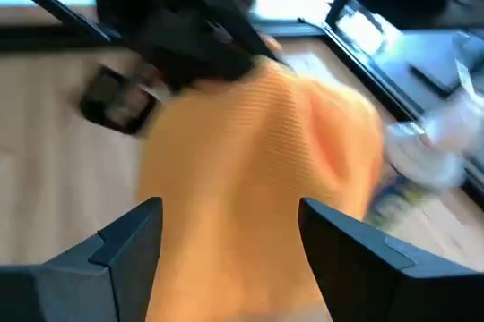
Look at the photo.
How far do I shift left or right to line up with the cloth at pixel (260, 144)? Right: 14 mm.
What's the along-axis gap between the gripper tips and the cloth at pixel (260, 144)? 44 mm.
